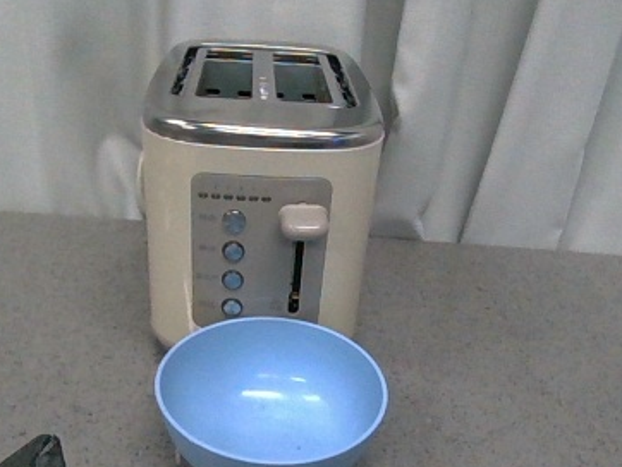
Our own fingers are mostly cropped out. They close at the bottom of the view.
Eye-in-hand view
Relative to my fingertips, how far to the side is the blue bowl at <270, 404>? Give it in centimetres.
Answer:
1.4 centimetres left
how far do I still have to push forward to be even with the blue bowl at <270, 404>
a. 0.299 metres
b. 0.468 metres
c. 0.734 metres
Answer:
a
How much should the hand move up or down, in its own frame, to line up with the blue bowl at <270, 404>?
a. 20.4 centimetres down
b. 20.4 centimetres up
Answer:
a
